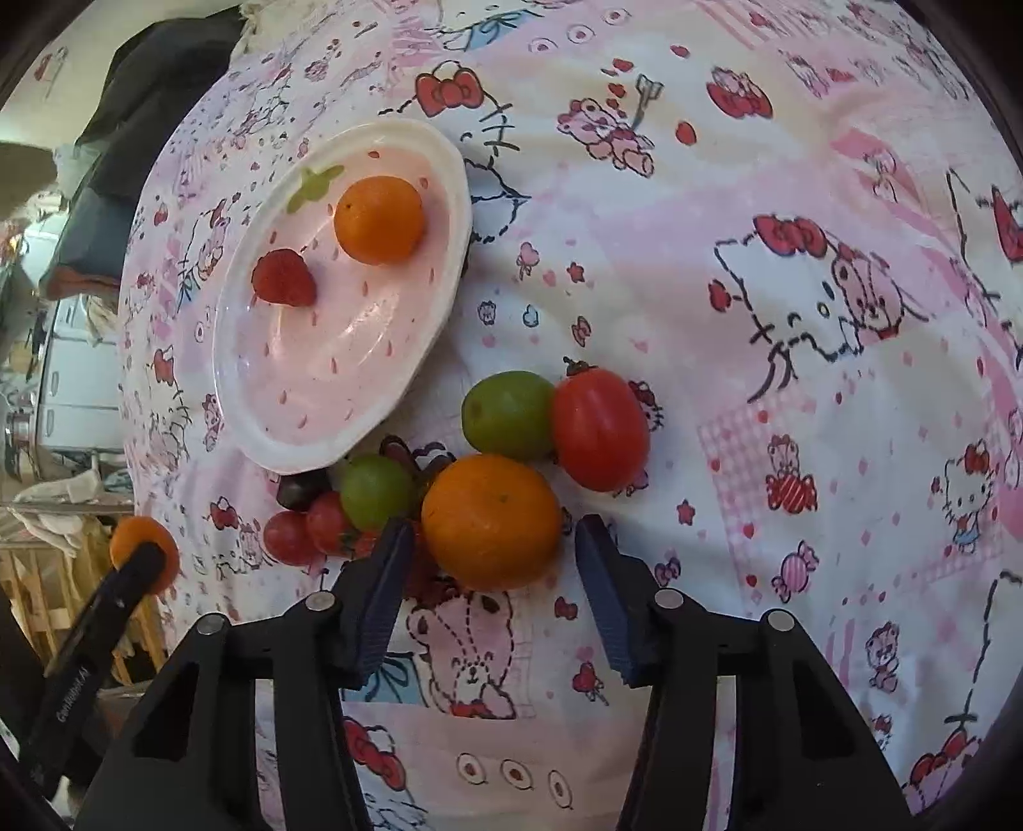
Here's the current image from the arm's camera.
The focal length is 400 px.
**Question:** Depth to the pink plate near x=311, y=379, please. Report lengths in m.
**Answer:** That's 0.201 meters.

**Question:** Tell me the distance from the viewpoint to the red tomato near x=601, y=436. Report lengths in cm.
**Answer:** About 10.4 centimeters from the camera.

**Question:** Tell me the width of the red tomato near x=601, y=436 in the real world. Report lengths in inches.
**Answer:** Looks like 1.1 inches.

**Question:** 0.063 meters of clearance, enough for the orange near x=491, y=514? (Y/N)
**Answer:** Y

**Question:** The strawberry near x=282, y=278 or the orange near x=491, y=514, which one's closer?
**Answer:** The orange sits closer.

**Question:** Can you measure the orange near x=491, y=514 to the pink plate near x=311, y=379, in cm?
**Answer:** Roughly 14.6 centimeters in a straight line.

